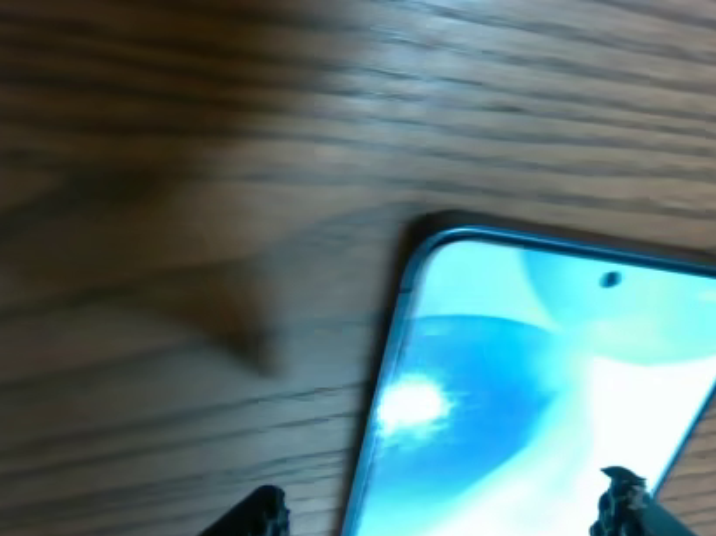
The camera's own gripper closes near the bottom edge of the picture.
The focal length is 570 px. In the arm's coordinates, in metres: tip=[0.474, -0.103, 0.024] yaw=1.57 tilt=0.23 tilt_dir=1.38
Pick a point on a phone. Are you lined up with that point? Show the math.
Phone: at (568, 334)
Going straight down, the gripper lands at: (397, 427)
Gap right in the image ≈ 0.035 m
Gap up in the image ≈ 0.019 m
Image right, in the arm's axes = (cos(yaw), sin(yaw)) = (cos(1.57), sin(1.57)) = (0.001, 1.000)
Image up, in the arm's axes = (-sin(yaw), cos(yaw)) = (-1.000, 0.001)
Move = gap right × image right + gap up × image up = 0.035 × (0.001, 1.000) + 0.019 × (-1.000, 0.001) = (-0.019, 0.035) m
Goal = tip + move = (0.474, -0.103) + (-0.019, 0.035) = (0.455, -0.068) m
Distance to move = √((-0.019)² + 0.035²) = 0.040 m
Lined up (within 0.02 m)? 0.040 ≥ 0.02, so no
